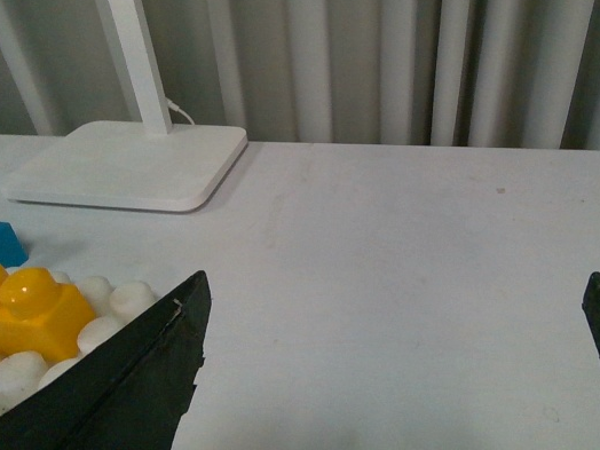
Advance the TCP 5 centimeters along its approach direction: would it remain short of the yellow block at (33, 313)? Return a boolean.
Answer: True
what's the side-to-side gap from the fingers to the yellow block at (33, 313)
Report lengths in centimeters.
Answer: 17.9 to the left
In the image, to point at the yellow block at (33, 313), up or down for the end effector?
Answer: down
